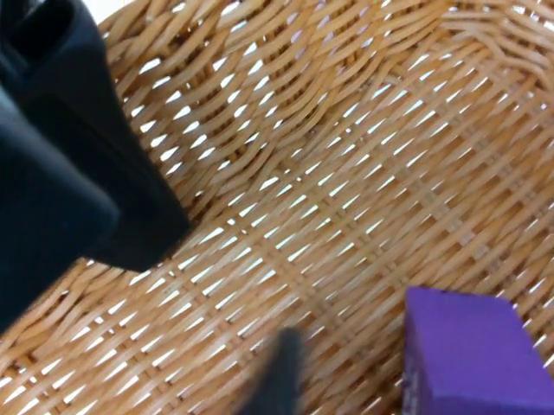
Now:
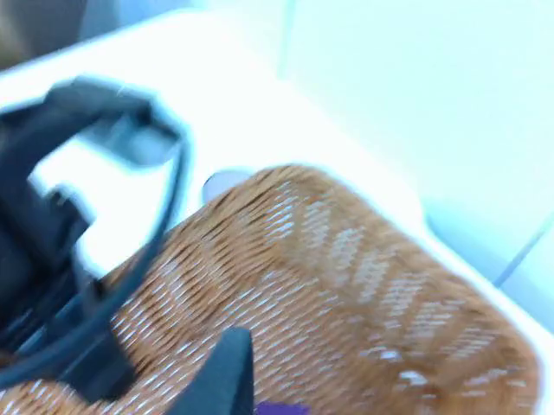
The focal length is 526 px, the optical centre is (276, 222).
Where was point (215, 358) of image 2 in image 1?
on the gripper
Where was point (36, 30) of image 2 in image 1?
out of view
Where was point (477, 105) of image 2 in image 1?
out of view
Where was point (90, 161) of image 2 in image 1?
out of view
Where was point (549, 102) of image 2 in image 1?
out of view
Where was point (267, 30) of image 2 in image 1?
out of view
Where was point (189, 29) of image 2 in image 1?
out of view
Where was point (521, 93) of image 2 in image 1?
out of view
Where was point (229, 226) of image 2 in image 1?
out of view
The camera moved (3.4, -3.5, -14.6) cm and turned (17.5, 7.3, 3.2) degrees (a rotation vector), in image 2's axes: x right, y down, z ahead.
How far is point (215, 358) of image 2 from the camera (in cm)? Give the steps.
Same point in image 1: it moves with the camera, so can't triangulate
Estimated depth ≈ 9.7 cm
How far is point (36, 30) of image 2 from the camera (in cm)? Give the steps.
Same point in image 1: out of view, so can't triangulate
Estimated depth ≈ 114.3 cm
